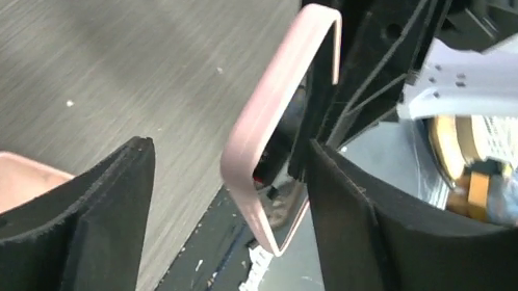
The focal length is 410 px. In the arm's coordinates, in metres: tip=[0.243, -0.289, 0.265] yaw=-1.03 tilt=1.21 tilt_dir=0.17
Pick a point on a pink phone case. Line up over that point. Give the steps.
Pink phone case: pixel (261, 114)
Spot straight below the gripper: (18, 159)
Error right in the picture ~ -0.009 m (measured parallel to the ground, though from here the point appears right of the landing spot)
Error up in the picture ~ 0.009 m
Picture right, in the arm's axes = (cos(yaw), sin(yaw)) = (cos(-1.03), sin(-1.03)) = (0.515, -0.857)
Picture up, in the arm's axes = (-sin(yaw), cos(yaw)) = (0.857, 0.515)
Move = error right * picture right + error up * picture up = -0.009 * (0.515, -0.857) + 0.009 * (0.857, 0.515) = (0.003, 0.012) m
Target = tip + move = (0.243, -0.289) + (0.003, 0.012) = (0.246, -0.277) m
Length of the move = sqrt(0.003**2 + 0.012**2) = 0.012 m
Lined up before moving (within 0.02 m)? 0.012 < 0.02, so yes
